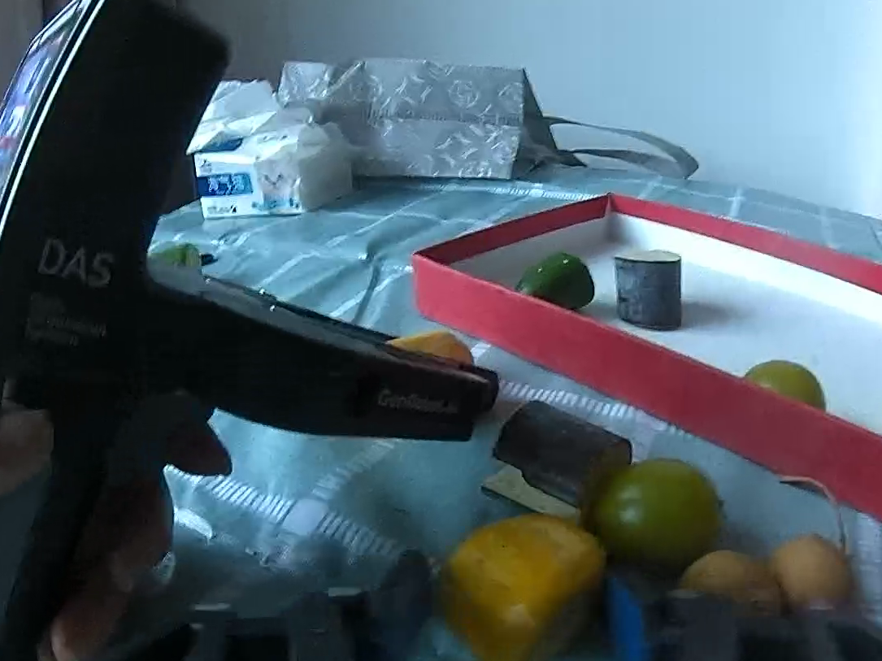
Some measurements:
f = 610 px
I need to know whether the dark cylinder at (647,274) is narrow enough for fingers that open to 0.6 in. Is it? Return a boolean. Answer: False
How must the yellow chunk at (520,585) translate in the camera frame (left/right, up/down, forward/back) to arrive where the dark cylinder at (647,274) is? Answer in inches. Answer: right: 2.5, up: 4.1, forward: 6.6
